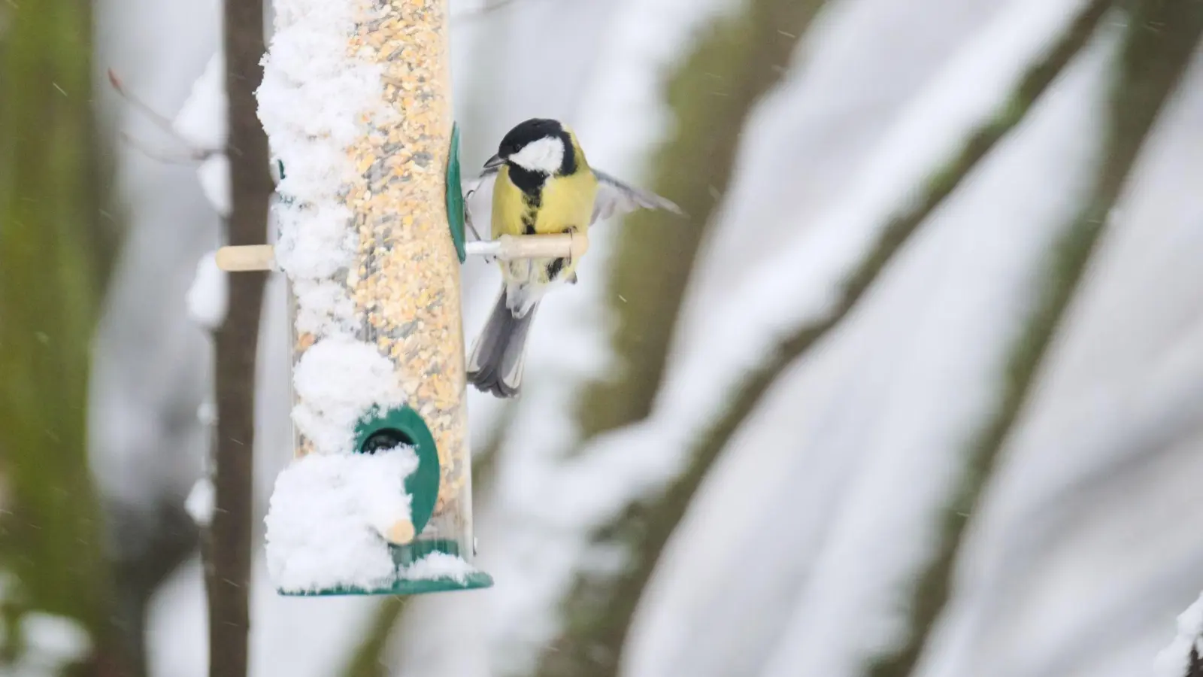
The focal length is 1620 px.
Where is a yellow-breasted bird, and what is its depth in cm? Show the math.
Pixel: (539, 207)
Edge pixels: (489, 390), (571, 130)
Size in the image = √((571 − 489)² + (390 − 130)²) = 273 px
Real size ≈ 13.4 cm
Distance from the camera = focal length × real size ÷ size in the image = 1620 × 13.4 ÷ 273 = 79.5 cm
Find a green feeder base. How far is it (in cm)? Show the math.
Pixel: (409, 583)
Edge pixels: (280, 593), (491, 576)
Size in the image = √((491 − 280)² + (593 − 576)²) = 212 px
Real size ≈ 8.2 cm
Distance from the camera = focal length × real size ÷ size in the image = 1620 × 8.2 ÷ 212 = 62.7 cm
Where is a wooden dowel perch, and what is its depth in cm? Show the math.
Pixel: (479, 247)
Edge pixels: (216, 258), (587, 244)
Size in the image = √((587 − 216)² + (258 − 244)²) = 371 px
Real size ≈ 16.2 cm
Distance from the camera = focal length × real size ÷ size in the image = 1620 × 16.2 ÷ 371 = 70.7 cm
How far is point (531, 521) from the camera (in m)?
0.865
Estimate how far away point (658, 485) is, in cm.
81.7
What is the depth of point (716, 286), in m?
0.888
